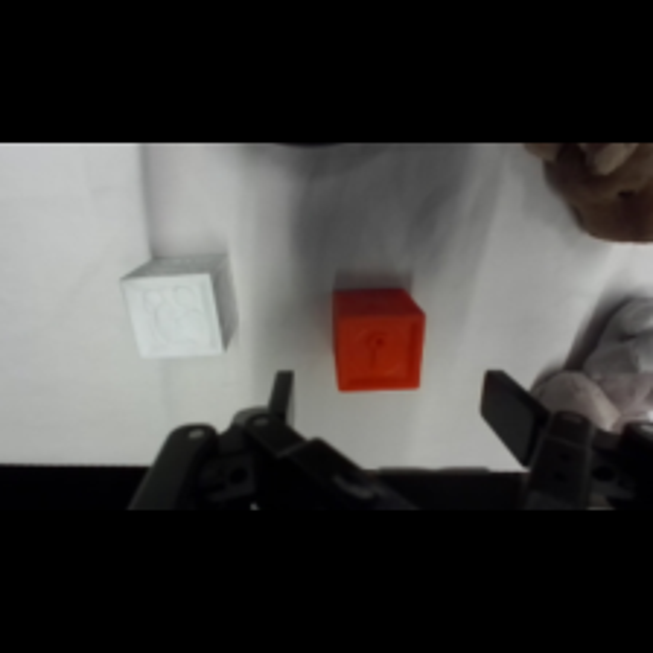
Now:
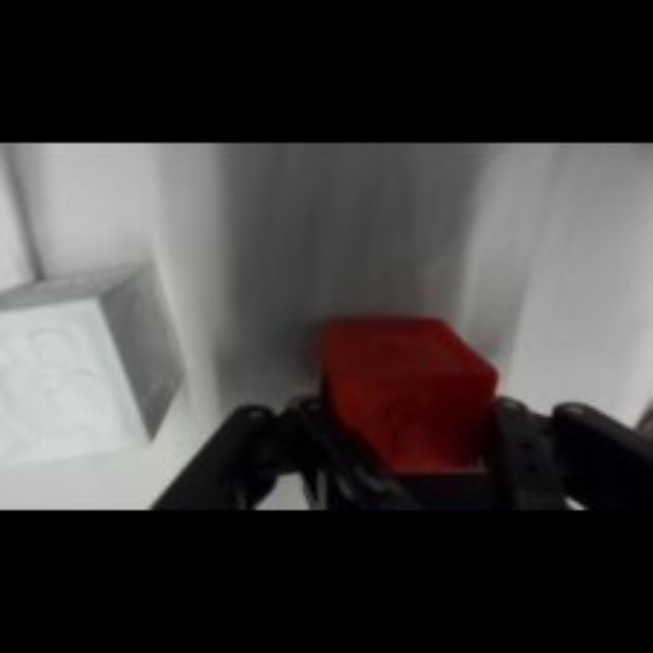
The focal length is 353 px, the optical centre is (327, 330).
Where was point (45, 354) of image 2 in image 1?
[178, 299]
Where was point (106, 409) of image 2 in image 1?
[204, 332]
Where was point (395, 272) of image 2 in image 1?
[370, 270]
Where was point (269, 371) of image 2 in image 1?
[289, 325]
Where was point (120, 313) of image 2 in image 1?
[215, 281]
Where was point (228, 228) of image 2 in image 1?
[273, 237]
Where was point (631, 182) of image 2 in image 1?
[518, 227]
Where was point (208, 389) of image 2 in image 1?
[250, 333]
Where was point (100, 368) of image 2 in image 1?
[204, 309]
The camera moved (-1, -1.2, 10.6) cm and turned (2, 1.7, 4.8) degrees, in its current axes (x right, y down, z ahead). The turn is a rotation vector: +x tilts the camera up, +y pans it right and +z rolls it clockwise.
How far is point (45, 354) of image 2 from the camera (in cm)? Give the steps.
Same point in image 1: (178, 299)
Lens distortion: small
With the camera's turn undone = (178, 299) rotated by (-2, -1.7, -4.8) degrees = (164, 324)
Parallax in x = 164 - 45 = 119 px
Pixels from centre = 164 - 327 = -163 px
Depth = (focal length * move right - pixels from centre * move ahead) / parallax = (353 * (-1) - (-163) * 10.6) / 119 = (-353 - (-1727.8)) / 119 = 1374.8 / 119 = 11.6 cm
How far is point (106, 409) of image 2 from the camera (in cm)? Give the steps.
Same point in image 1: (204, 332)
Lens distortion: small
With the camera's turn undone = (204, 332) rotated by (-2, -1.7, -4.8) degrees = (193, 355)
Parallax in x = 193 - 106 = 87 px
Pixels from centre = 193 - 327 = -134 px
Depth = (focal length * move right - pixels from centre * move ahead) / parallax = (353 * (-1) - (-134) * 10.6) / 87 = (-353 - (-1420.4)) / 87 = 1067.4 / 87 = 12.3 cm
